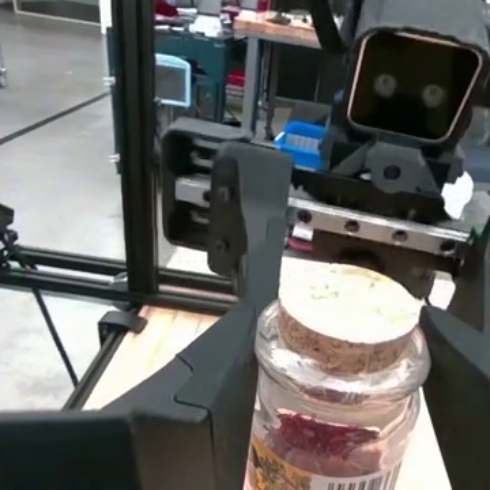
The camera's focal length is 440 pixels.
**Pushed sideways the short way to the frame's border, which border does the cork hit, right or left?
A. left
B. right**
B

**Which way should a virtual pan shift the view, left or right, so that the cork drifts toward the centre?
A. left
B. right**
B

